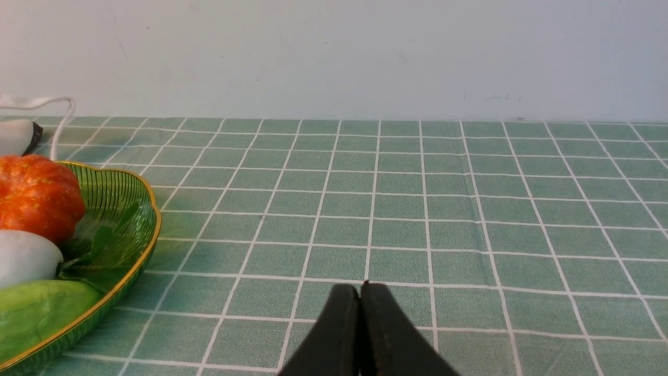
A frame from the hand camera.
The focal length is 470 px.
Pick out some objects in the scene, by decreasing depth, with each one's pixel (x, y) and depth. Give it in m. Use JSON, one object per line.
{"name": "white and black device", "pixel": [19, 137], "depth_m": 0.513}
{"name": "green basket", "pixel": [106, 194], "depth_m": 0.404}
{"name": "green leaf", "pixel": [91, 262], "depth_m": 0.359}
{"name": "orange pumpkin", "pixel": [39, 195], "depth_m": 0.347}
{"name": "white egg-shaped vegetable", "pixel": [25, 256], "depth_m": 0.310}
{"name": "green vegetable", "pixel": [31, 312], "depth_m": 0.276}

